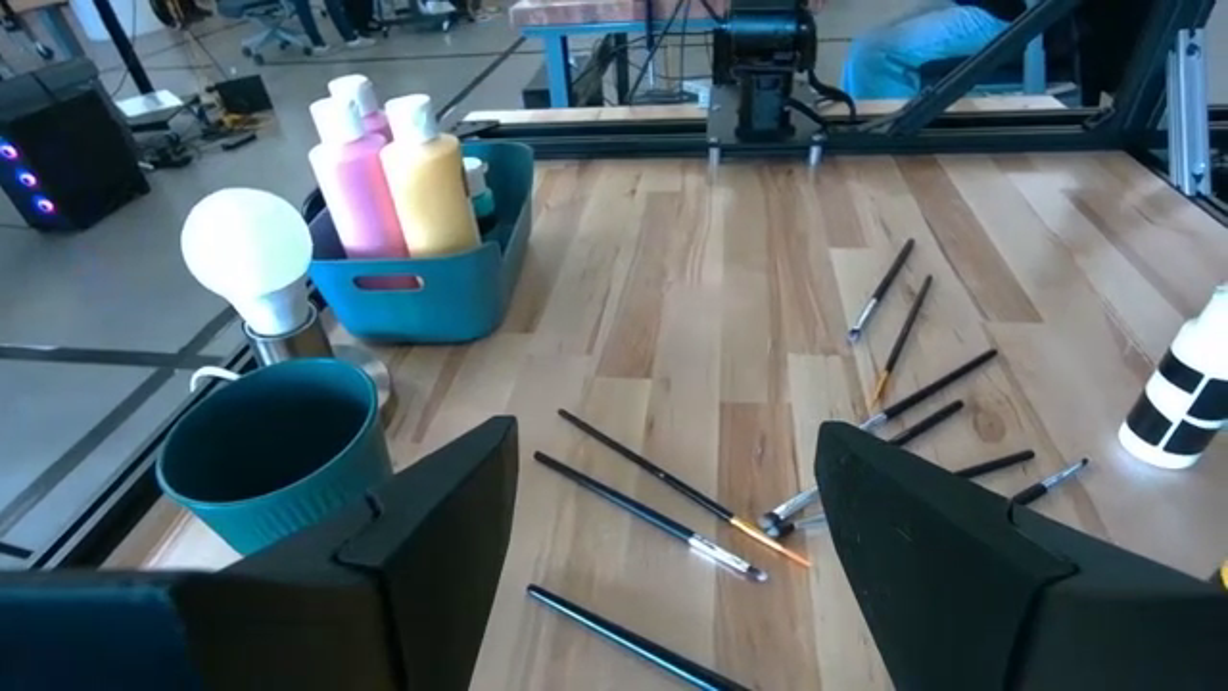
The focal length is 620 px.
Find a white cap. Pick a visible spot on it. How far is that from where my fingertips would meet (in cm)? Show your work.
Where the fingertips would meet: at (675, 459), depth: about 11.0 cm
White cap: at (411, 118), depth: about 37.2 cm
Ahead = object depth - fingertip depth = 37.2 - 11.0 = 26.2 cm
Right of the fingertips: about -13.4 cm
Down from the fingertips: about -15.9 cm
Straight-line distance = sqrt(ahead^2 + right^2 + down^2) = sqrt(26.2^2 + (-13.4)^2 + (-15.9)^2) = 33.4 cm
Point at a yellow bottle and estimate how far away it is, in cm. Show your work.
Location: (425, 169)
Opposite edges: (406, 97), (445, 254)
Size in the image = sqrt((445 - 406)^2 + (254 - 97)^2) = 162 px
Actual size: about 9.8 cm
Distance from the camera = focal length * actual size / size in the image = 620 * 9.8 / 162 = 37.5 cm
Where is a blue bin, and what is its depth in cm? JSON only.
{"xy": [449, 309], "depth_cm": 42.5}
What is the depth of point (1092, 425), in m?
0.348
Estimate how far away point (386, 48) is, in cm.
500.3
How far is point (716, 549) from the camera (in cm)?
30.0
